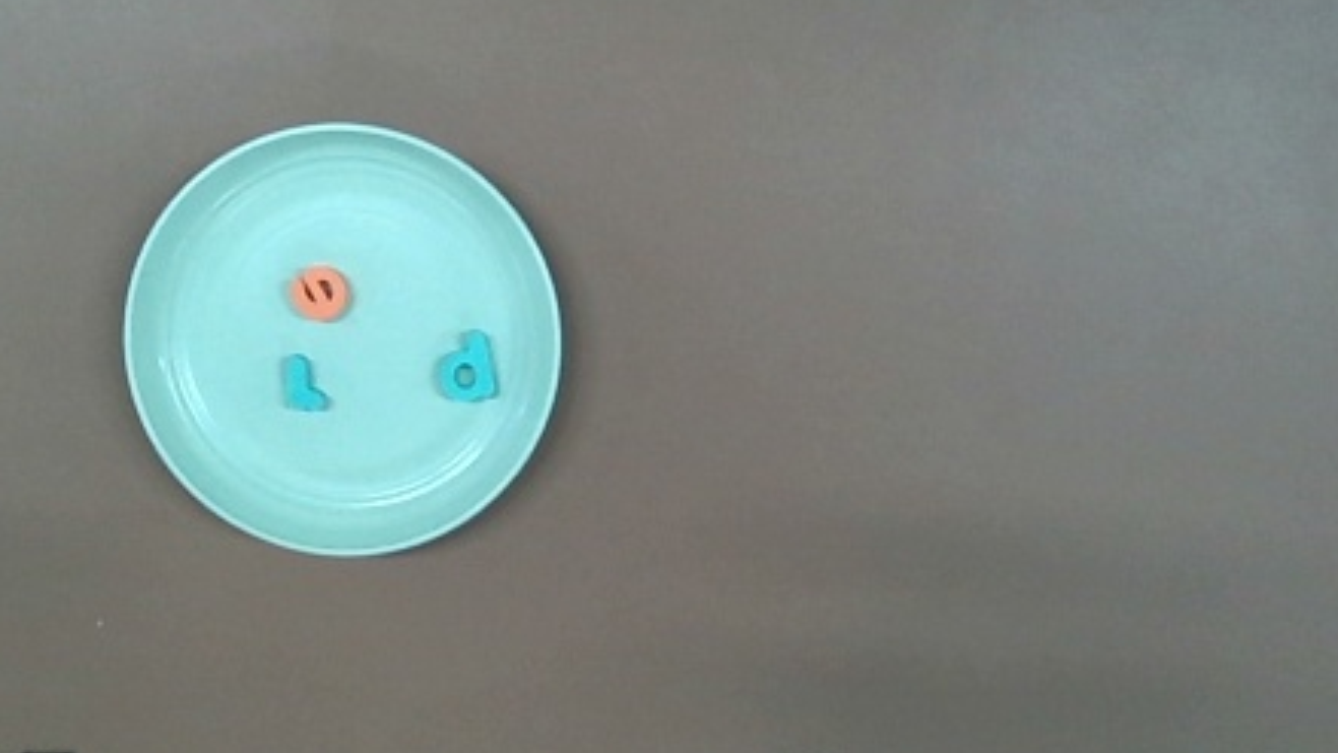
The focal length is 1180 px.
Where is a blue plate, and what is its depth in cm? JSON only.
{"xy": [348, 431], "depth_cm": 56.4}
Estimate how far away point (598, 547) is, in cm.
57.4
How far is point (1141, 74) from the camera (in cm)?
53.8
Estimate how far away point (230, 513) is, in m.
0.55
